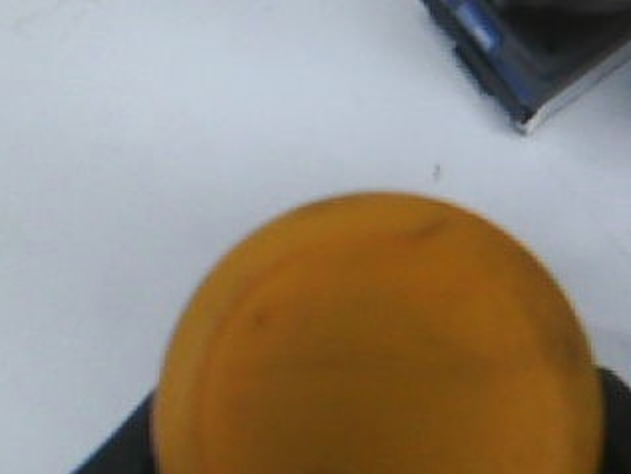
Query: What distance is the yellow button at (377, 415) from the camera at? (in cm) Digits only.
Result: 8.8
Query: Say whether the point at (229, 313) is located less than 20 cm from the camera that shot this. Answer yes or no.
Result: Yes
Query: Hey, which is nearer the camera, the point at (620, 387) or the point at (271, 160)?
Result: point at (620, 387)
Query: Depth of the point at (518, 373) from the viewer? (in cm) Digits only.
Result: 8.9
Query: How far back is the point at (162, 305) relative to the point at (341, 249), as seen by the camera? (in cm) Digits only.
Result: 8.4
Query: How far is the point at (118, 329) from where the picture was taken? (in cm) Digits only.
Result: 17.7
